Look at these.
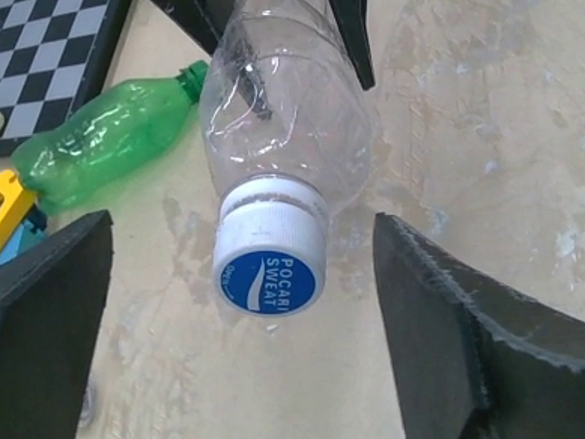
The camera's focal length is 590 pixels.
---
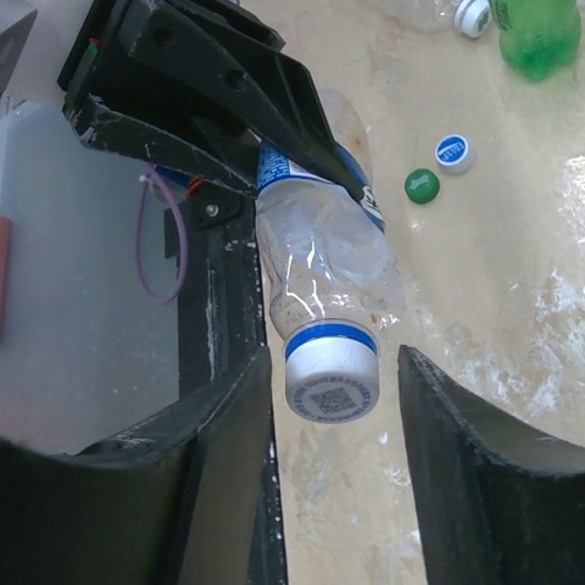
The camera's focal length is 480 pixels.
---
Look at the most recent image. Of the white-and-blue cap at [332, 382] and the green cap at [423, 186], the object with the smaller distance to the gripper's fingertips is the white-and-blue cap.
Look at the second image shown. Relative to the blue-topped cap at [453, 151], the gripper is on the left.
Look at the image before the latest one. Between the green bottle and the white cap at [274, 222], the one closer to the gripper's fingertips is the white cap.
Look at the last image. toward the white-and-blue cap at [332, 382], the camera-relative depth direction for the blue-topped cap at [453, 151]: closer
